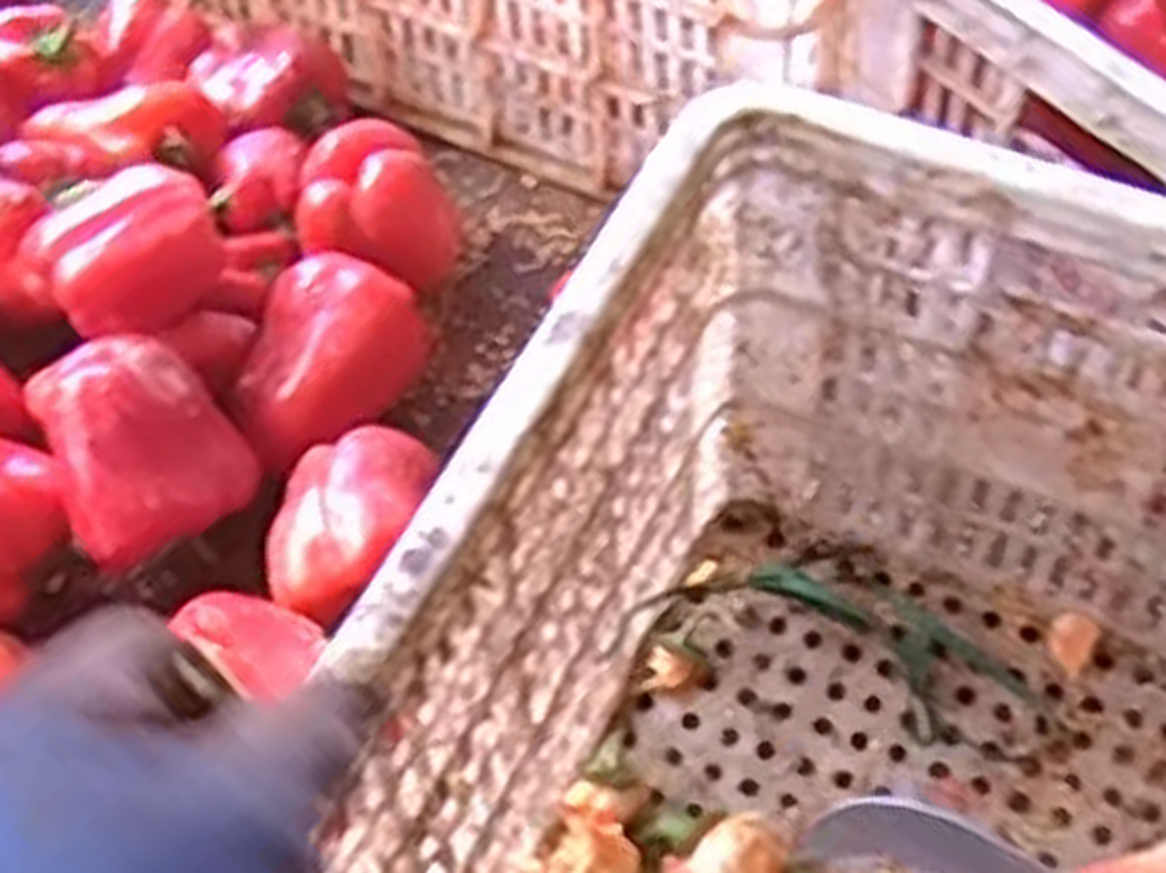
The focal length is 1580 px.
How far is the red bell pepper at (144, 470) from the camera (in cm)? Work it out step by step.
Edges: (85, 342), (188, 540)
True size ≈ 10.3 cm
Size in the image = sqrt((188 - 85)^2 + (540 - 342)^2) = 223 px
Depth = focal length * true size / size in the image = 1580 * 10.3 / 223 = 73.0 cm
